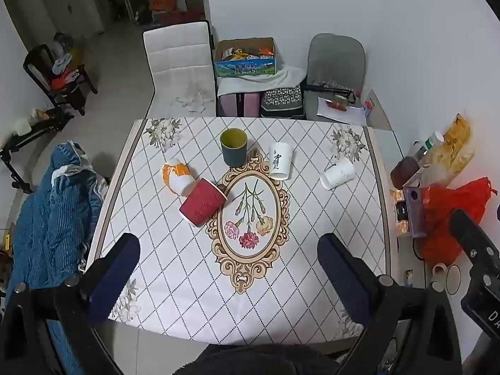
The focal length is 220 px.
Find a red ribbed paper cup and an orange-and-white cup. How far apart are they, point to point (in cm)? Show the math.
Red ribbed paper cup: pixel (205, 200), depth ≈ 52.5 cm
Orange-and-white cup: pixel (176, 174), depth ≈ 56.8 cm
Offset in the image plane ≈ 10.3 cm
Depth offset = 56.8 - 52.5 = 4.3 cm
Straight-line distance = sqrt(offset in the image plane^2 + depth offset^2) = sqrt(10.3^2 + 4.3^2) = 11.2 cm
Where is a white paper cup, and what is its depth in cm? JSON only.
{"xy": [342, 172], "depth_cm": 54.6}
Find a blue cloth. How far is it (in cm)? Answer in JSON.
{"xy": [58, 217], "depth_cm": 81.4}
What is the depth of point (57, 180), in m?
0.843
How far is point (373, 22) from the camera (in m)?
0.846
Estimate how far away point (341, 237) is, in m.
0.513
